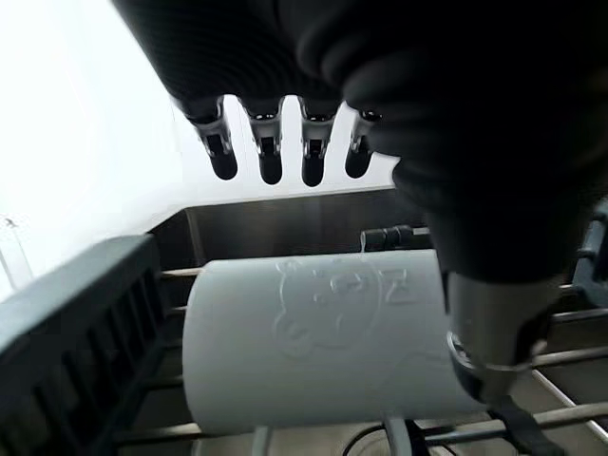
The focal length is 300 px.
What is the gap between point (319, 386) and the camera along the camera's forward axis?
0.106 metres

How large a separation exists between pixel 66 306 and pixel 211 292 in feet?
0.155

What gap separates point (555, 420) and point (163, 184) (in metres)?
0.488

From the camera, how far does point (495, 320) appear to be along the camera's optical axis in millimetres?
67

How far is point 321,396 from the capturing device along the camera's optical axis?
0.351ft

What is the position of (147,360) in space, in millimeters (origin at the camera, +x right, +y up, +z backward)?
(-79, -57, -144)

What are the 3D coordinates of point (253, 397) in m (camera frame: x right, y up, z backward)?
(-0.020, -0.055, -0.106)

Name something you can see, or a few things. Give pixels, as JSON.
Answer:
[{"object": "mug", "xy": [313, 332]}]

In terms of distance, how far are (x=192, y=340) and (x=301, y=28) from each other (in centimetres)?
10.2

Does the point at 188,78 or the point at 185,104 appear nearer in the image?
the point at 188,78

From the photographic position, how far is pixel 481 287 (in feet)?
0.205

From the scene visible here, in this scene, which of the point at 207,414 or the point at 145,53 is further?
the point at 207,414

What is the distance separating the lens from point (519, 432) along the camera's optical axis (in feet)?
0.379

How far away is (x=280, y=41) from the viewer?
0.203ft

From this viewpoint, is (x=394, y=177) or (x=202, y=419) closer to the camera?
(x=394, y=177)

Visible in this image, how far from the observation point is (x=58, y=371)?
0.314 feet

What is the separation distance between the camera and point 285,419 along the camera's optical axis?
0.110m

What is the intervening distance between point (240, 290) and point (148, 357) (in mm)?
70
